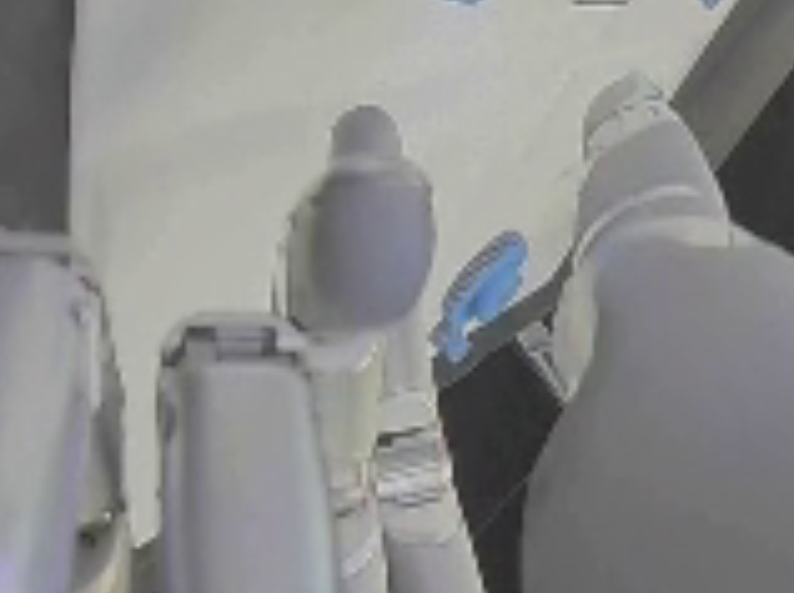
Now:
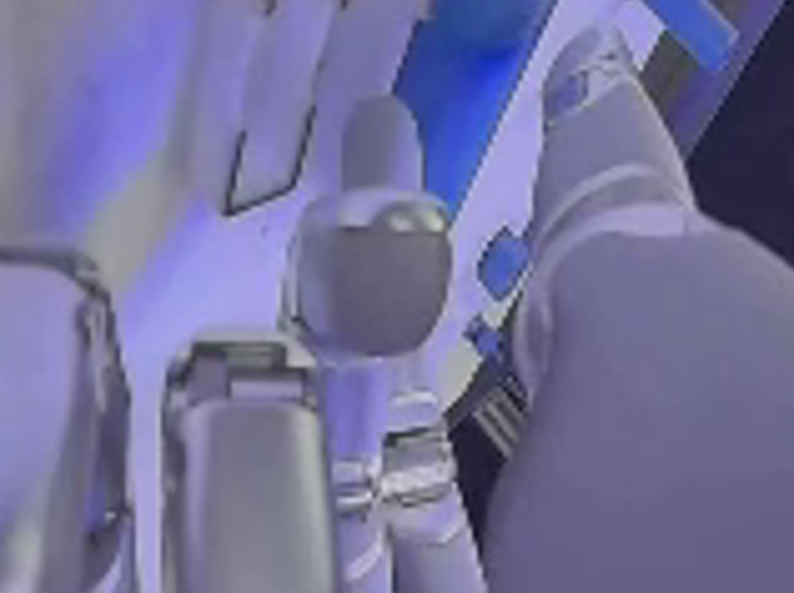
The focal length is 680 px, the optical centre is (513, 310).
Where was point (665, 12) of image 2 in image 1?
out of view
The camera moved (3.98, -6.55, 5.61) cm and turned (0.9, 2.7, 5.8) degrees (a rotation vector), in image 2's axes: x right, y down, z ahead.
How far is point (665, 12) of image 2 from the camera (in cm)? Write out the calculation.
Same point in image 1: out of view, so can't triangulate
Depth by eye: about 22.4 cm
